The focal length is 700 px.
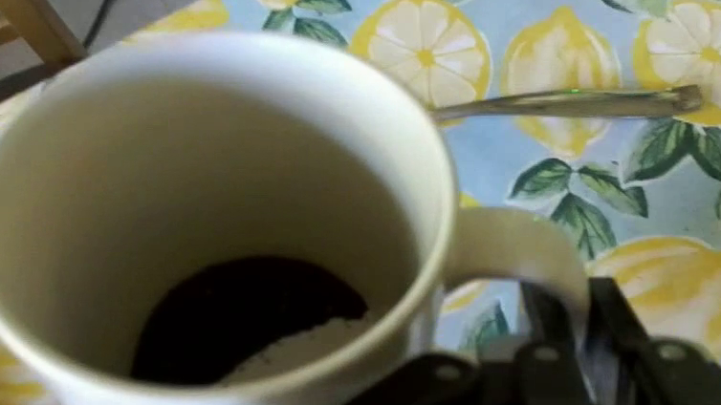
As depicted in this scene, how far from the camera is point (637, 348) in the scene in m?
0.13

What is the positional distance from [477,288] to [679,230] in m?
0.10

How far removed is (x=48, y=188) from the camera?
6.10 inches

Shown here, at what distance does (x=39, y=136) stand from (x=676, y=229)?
27.3 centimetres

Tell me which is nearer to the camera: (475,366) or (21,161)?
(475,366)

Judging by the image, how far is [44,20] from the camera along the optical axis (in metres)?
0.72

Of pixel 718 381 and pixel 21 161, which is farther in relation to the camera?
pixel 21 161

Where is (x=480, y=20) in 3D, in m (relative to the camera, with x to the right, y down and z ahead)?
(0.064, -0.096, 0.369)

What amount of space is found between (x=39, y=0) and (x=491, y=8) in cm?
51.6

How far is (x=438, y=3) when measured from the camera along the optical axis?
37.6cm

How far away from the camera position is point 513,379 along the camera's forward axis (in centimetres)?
12.0

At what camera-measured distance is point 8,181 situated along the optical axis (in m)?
0.14

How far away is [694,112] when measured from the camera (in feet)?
1.11

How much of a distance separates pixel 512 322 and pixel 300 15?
0.638 ft

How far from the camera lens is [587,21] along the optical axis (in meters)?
0.36

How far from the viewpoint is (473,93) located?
0.35 m

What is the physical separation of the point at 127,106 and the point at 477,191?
0.666ft

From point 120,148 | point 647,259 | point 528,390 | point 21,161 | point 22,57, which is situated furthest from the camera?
point 22,57

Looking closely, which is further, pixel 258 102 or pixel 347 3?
pixel 347 3

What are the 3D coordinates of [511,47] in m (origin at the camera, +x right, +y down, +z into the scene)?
(0.078, -0.081, 0.362)

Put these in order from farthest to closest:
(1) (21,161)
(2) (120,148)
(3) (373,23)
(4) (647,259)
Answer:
(3) (373,23)
(4) (647,259)
(2) (120,148)
(1) (21,161)

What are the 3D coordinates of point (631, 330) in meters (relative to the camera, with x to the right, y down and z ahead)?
(0.054, 0.026, 0.134)

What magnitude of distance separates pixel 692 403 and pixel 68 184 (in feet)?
0.43
